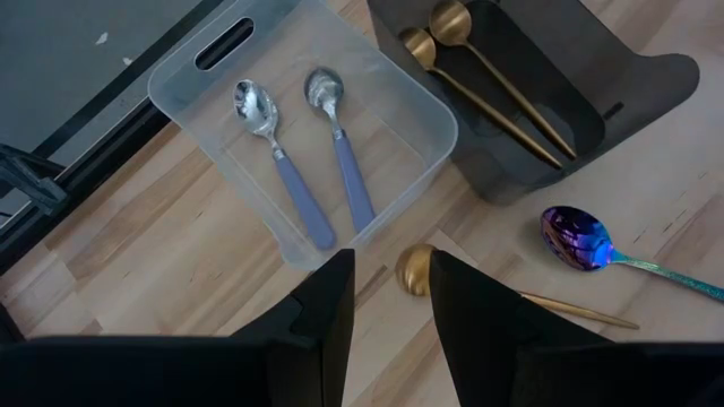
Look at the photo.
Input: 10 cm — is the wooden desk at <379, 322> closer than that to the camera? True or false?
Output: false
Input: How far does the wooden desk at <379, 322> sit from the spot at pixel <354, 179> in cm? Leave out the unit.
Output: 11.6
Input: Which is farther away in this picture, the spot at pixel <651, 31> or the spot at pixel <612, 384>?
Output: spot at pixel <651, 31>
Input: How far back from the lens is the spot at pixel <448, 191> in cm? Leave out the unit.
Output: 30.1
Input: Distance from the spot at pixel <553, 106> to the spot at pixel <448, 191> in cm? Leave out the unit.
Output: 11.7
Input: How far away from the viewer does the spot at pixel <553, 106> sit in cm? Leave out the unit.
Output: 30.9
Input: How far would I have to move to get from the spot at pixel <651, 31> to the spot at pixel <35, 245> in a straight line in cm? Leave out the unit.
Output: 57.9
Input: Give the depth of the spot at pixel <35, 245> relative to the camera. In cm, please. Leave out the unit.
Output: 32.7
